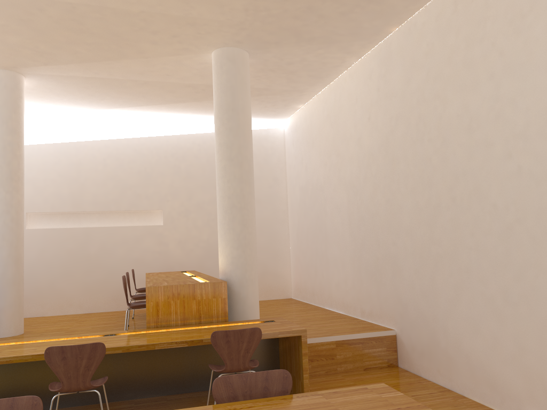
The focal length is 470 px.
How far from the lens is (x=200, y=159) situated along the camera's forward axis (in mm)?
8318

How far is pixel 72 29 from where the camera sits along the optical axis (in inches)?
192

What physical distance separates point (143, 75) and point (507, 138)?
14.8 feet

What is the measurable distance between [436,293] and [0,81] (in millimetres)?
5598

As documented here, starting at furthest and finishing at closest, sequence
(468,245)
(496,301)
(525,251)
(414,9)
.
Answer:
(414,9)
(468,245)
(496,301)
(525,251)

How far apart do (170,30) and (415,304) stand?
371 centimetres

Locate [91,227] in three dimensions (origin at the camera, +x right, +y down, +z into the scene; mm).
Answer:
(-3052, 372, 7949)

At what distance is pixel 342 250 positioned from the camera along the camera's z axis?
20.7ft

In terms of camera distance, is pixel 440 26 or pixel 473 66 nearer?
pixel 473 66

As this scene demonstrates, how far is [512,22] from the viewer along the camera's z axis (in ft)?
11.0

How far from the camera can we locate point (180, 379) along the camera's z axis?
4.33m

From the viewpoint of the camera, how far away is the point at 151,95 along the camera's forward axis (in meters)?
6.92

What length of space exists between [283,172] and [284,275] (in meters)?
1.86

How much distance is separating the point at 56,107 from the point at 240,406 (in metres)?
6.65

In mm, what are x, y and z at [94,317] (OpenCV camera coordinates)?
(-2673, 1677, 7065)

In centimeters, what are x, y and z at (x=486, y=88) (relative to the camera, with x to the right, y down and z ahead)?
(162, -89, 360)

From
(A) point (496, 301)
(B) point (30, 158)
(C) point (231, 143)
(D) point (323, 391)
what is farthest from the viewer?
(B) point (30, 158)

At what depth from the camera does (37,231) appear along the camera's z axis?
7.53 meters

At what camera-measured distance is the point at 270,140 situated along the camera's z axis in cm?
869

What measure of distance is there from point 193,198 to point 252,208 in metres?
3.21

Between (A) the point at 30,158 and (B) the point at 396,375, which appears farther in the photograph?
(A) the point at 30,158

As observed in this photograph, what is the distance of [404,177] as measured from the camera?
4.76m
